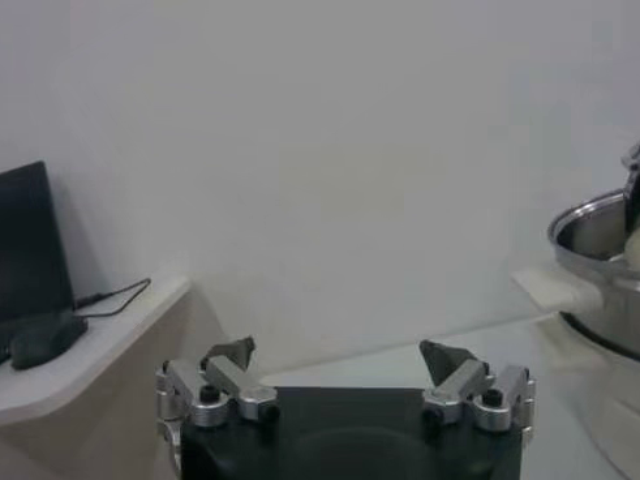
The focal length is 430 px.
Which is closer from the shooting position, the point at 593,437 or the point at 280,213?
the point at 593,437

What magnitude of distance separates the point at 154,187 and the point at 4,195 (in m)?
0.26

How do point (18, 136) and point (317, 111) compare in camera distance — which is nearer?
point (317, 111)

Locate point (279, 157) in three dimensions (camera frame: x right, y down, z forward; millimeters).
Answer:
(-64, -132, 686)

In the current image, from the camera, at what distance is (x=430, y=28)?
613 mm

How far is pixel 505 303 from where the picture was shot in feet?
2.27

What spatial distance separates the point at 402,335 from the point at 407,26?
48.3 cm

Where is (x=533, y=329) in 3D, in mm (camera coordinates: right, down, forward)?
(219, 91, 435)

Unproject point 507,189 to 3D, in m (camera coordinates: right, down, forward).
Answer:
(0.287, -0.077, 0.652)

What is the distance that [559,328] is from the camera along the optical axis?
40.6 centimetres

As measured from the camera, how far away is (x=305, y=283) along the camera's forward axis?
731 millimetres

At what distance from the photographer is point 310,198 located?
69.5cm

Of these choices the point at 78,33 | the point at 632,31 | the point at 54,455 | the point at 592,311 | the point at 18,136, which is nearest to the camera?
the point at 592,311

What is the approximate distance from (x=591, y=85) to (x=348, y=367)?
55.5 cm

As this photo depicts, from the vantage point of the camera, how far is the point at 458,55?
0.62m

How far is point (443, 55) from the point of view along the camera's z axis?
2.033ft

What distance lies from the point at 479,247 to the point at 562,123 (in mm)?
216

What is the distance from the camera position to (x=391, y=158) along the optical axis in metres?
0.66

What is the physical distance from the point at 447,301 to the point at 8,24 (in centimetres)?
84.2

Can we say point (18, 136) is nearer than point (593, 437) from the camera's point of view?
No

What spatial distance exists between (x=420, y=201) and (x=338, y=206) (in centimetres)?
13.0

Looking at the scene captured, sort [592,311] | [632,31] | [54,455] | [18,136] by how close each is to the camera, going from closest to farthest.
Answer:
1. [592,311]
2. [632,31]
3. [18,136]
4. [54,455]

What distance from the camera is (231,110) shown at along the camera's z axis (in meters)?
0.68
